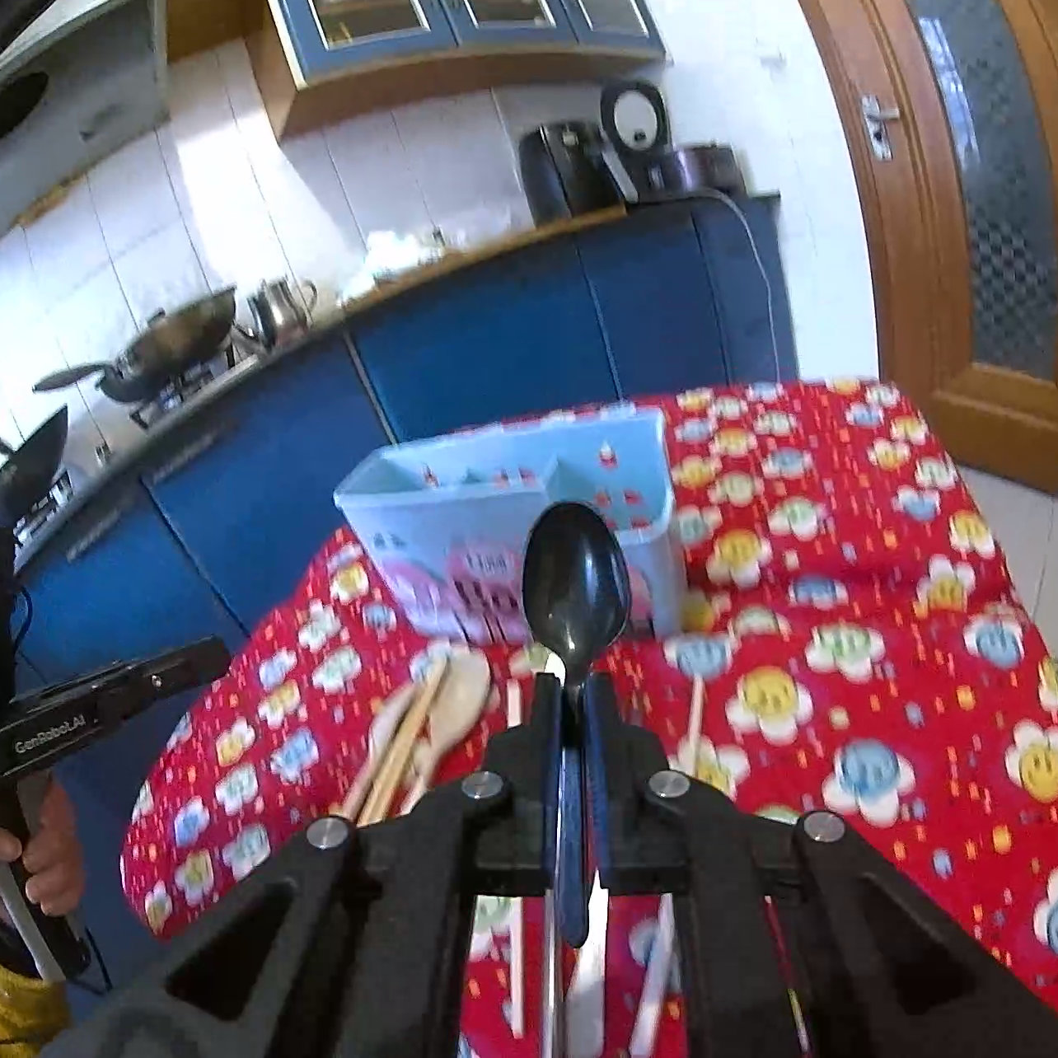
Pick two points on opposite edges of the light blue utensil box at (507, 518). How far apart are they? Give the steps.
Physical span ≈ 12.9 cm
Opposite edges: (494, 427), (525, 642)
Span in the image = √((525 − 494)² + (642 − 427)²) = 217 px
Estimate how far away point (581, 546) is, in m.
0.13
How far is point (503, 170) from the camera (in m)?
1.13
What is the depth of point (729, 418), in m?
0.45
